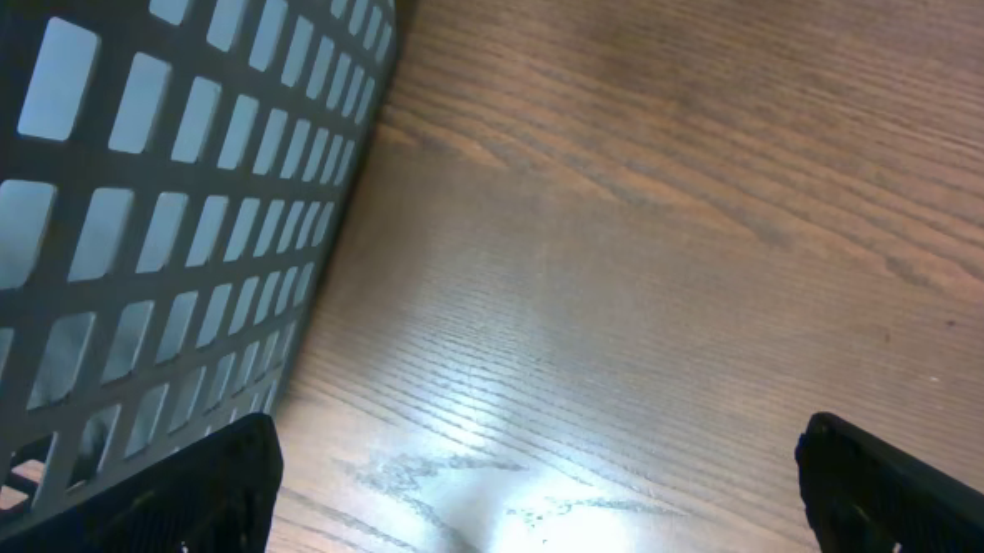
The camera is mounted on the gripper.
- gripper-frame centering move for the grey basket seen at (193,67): 10 cm to the left, 5 cm up
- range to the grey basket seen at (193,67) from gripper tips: 15 cm
